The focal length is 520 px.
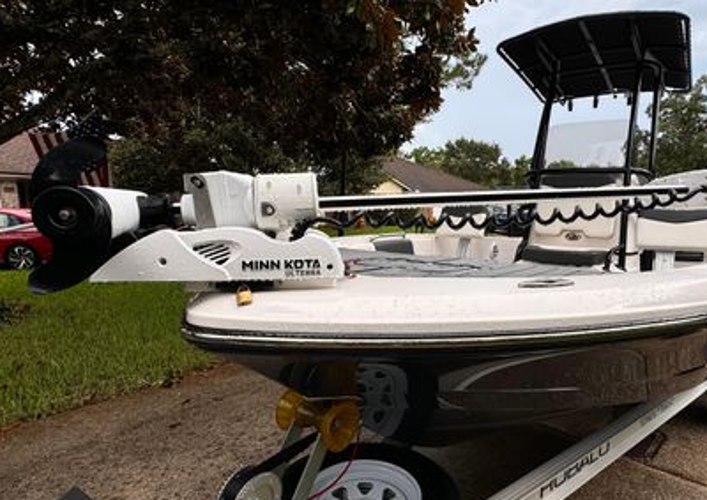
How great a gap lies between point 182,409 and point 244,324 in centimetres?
268

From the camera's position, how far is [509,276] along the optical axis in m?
1.81

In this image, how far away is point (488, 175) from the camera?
56.3 m

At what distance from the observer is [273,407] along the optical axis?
3605 mm

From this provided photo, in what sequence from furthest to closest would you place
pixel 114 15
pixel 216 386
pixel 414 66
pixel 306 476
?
pixel 414 66 → pixel 114 15 → pixel 216 386 → pixel 306 476

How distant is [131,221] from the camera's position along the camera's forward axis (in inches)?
64.6

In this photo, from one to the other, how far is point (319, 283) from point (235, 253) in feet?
0.78

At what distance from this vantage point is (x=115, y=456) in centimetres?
297

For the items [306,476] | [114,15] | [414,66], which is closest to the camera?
[306,476]

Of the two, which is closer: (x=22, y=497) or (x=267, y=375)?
(x=267, y=375)

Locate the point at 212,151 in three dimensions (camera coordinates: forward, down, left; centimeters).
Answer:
(1767, -322, 450)

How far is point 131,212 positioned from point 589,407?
1.63 meters

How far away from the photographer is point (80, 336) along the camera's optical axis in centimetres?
494

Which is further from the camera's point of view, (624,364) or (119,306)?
(119,306)

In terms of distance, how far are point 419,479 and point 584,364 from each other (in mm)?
655

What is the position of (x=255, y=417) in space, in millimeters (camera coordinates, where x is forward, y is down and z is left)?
(3442, 1096, 622)

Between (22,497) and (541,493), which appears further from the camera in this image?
(22,497)

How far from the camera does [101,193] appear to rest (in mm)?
1544

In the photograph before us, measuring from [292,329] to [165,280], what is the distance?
47 cm

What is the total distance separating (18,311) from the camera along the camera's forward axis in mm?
5987

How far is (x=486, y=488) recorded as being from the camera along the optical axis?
2.48 metres

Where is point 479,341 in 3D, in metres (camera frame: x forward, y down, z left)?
(1.25, 0.23, -0.31)

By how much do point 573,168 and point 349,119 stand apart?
3782 mm
